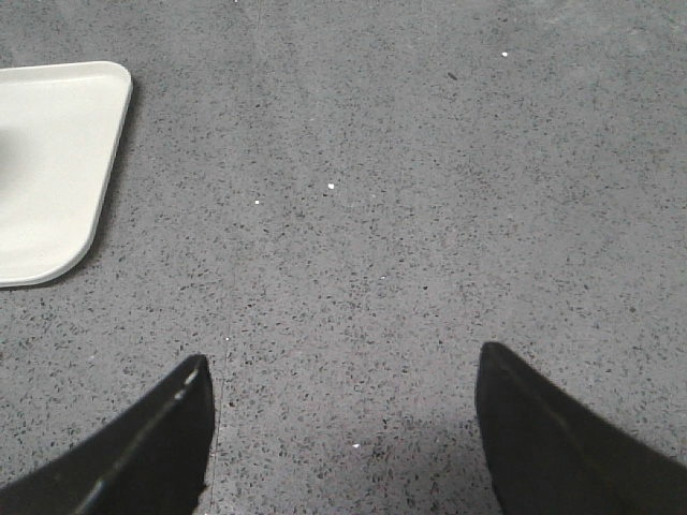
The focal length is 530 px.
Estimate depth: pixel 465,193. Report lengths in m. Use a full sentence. Along the camera's viewing axis, pixel 465,193 is 0.37 m out.
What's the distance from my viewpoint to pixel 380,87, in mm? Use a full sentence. The z-distance from the camera to pixel 380,87 is 438 mm.
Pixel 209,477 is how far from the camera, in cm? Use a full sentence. In this image, the depth of pixel 209,477 is roughly 26 cm.
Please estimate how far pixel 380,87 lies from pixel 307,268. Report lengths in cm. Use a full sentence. The estimated distance from pixel 307,268 to pixel 380,87 is 19 cm.
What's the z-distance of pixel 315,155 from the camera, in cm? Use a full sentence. The depth of pixel 315,155 is 40 cm.
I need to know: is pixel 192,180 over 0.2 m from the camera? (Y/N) Y.
